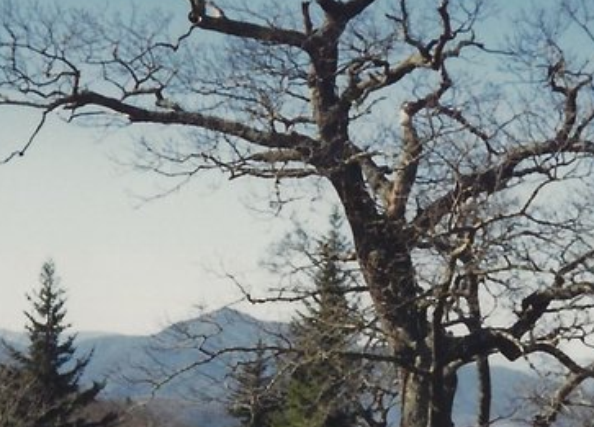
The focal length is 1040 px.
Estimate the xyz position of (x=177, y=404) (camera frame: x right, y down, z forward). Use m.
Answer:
(-1.07, 1.74, 9.59)

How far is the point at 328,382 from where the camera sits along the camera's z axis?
1012cm

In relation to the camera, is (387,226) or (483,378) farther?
(483,378)

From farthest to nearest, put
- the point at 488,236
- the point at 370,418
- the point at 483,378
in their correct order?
1. the point at 483,378
2. the point at 370,418
3. the point at 488,236

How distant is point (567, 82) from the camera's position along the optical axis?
9.75 m

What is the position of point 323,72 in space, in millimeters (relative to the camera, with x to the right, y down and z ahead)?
(248, -1293, 9678)

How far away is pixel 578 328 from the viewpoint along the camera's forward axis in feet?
30.0

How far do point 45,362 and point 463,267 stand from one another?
17.9 m

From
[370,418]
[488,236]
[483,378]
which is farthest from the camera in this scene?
[483,378]

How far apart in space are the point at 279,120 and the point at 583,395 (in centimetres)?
455

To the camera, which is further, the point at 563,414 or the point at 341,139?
the point at 563,414

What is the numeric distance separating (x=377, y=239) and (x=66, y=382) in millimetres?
17323

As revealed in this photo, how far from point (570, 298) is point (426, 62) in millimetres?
2630

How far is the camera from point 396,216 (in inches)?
376

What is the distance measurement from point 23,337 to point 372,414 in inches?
650

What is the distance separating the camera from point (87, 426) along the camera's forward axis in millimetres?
24642

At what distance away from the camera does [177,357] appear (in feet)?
33.4

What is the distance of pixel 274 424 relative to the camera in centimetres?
2268

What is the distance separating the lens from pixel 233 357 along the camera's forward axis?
31.5 feet

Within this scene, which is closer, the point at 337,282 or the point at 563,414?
the point at 337,282

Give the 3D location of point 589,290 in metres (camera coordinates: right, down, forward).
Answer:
(2.58, 0.68, 9.00)

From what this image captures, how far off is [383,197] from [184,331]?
87.6 inches

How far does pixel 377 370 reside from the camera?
32.6ft
